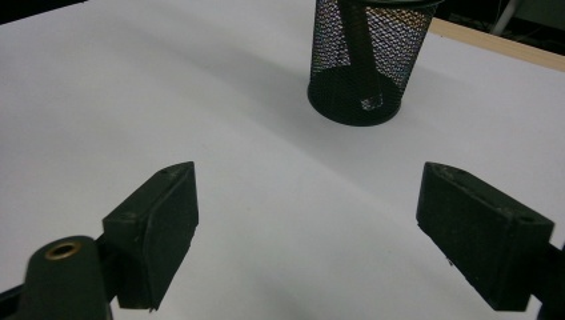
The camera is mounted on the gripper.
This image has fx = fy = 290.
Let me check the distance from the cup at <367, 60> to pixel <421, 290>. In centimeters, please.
around 14.5 cm
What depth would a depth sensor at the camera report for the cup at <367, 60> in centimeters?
around 19.7 cm
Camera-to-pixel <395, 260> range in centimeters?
around 16.5 cm
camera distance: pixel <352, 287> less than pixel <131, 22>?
yes
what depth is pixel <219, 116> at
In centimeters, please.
around 24.6 cm
